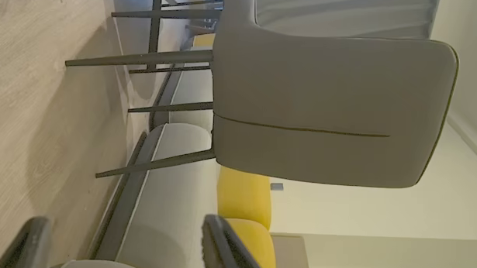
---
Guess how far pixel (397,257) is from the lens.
approx. 262.2 cm
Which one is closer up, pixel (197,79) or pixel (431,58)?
pixel (431,58)
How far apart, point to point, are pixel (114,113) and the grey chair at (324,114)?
approx. 74.2 cm
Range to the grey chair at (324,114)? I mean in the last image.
approx. 102.0 cm
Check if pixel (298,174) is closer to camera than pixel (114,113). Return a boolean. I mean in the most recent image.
true
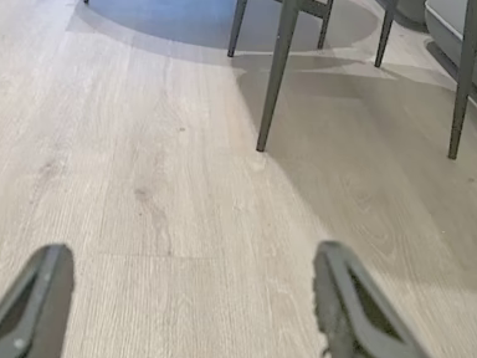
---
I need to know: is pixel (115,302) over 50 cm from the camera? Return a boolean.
true
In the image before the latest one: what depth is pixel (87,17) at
approx. 114.6 cm
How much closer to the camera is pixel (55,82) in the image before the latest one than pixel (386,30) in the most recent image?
61.4 cm
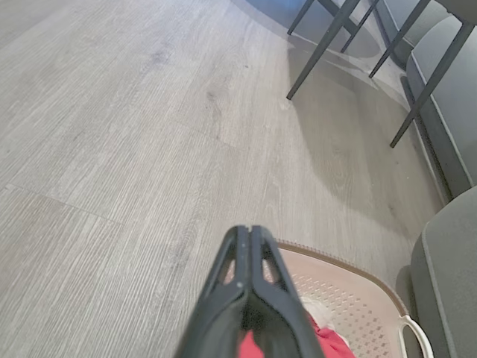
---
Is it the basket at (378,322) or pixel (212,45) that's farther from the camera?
pixel (212,45)
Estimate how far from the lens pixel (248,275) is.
approx. 9.1 cm
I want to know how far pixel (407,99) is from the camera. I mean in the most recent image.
approx. 147.8 cm
